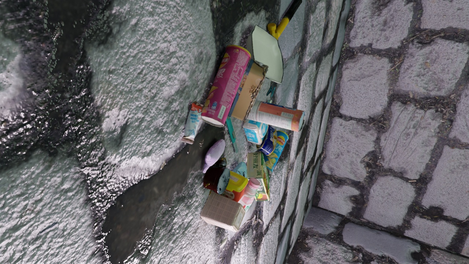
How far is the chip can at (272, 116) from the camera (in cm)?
106.6
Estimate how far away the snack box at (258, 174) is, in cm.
135.7
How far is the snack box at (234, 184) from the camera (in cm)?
111.3
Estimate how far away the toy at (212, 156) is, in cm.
98.0
